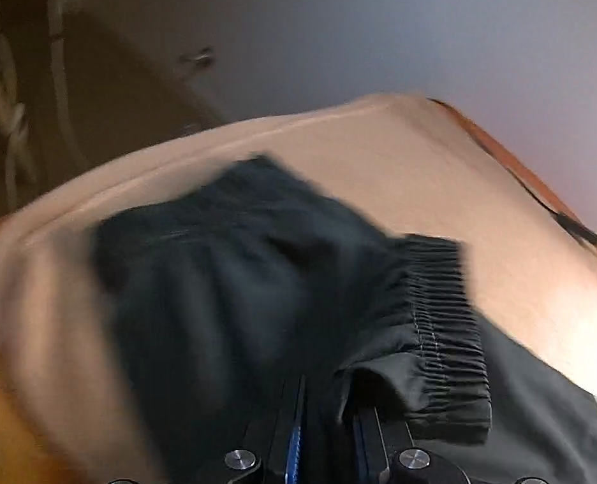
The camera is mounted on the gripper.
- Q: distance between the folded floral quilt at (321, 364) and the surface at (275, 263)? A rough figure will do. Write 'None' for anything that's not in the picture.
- None
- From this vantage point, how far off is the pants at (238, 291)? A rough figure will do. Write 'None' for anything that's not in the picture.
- roughly 14 centimetres
